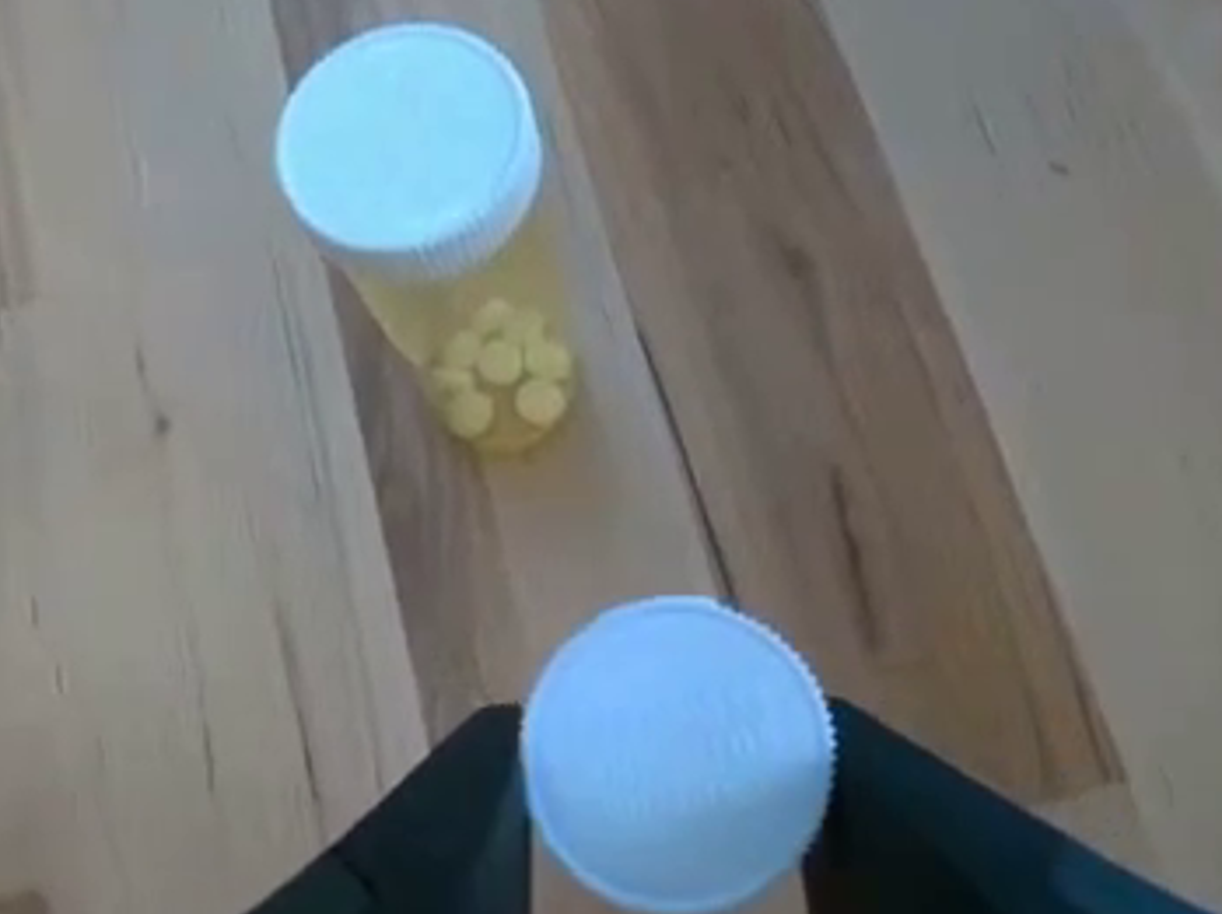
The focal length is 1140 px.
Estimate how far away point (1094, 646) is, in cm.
15.1
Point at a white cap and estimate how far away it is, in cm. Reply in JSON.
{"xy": [677, 744], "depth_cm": 9.3}
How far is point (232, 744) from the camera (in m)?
0.16
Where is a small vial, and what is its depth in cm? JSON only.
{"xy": [407, 127], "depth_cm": 11.3}
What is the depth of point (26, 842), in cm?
16.0
